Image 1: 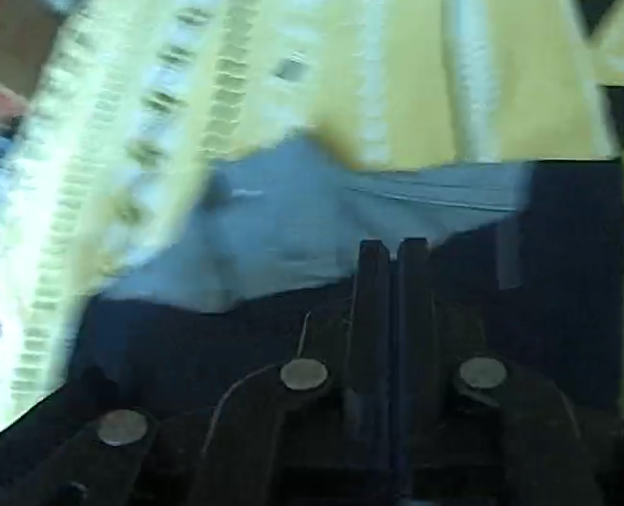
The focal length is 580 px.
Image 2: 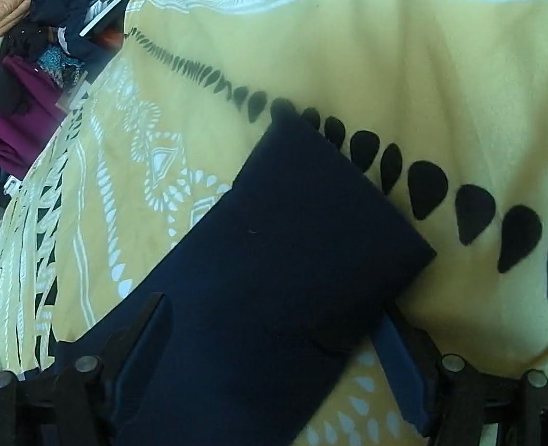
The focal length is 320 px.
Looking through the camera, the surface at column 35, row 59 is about nine hundred seventy-six millimetres away.
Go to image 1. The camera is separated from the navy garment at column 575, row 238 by two hundred thirty-seven millimetres.
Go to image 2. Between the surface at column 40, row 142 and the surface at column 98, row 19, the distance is six hundred six millimetres.
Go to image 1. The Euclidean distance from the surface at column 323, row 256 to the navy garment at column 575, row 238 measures one hundred fifty-six millimetres.
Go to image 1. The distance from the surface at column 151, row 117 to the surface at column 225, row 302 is three hundred thirty-two millimetres.
